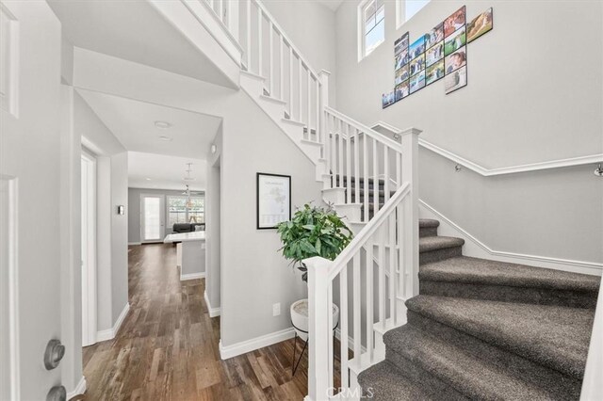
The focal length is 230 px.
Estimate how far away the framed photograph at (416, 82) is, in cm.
275.4
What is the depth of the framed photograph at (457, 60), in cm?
235.9
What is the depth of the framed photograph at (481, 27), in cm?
217.6
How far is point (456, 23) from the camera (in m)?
2.371
